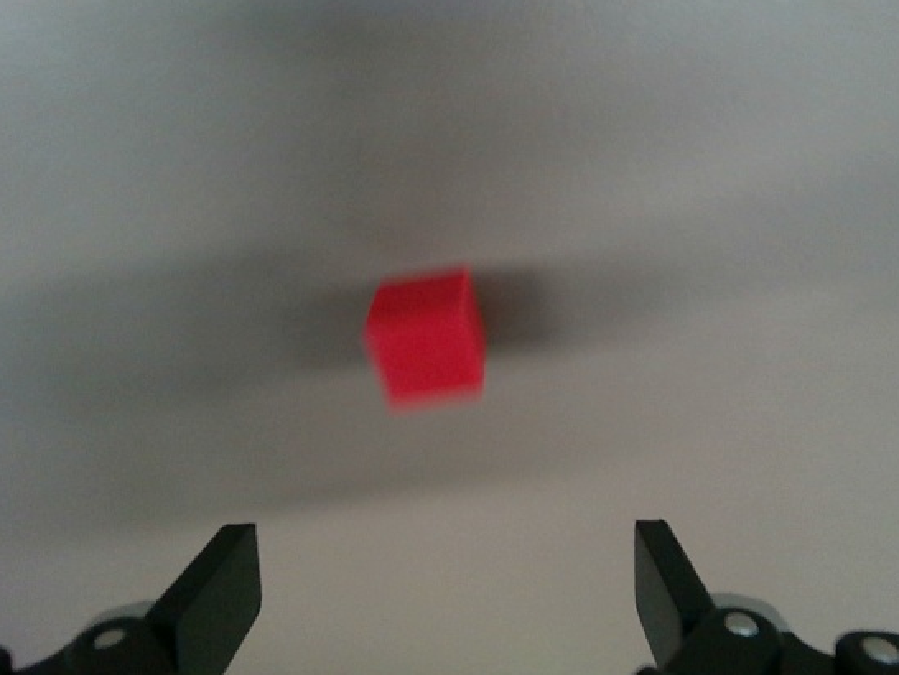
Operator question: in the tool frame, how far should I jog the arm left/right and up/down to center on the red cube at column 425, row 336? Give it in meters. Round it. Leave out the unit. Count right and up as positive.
(-0.01, 0.04)
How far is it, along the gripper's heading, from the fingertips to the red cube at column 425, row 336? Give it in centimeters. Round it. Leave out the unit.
6
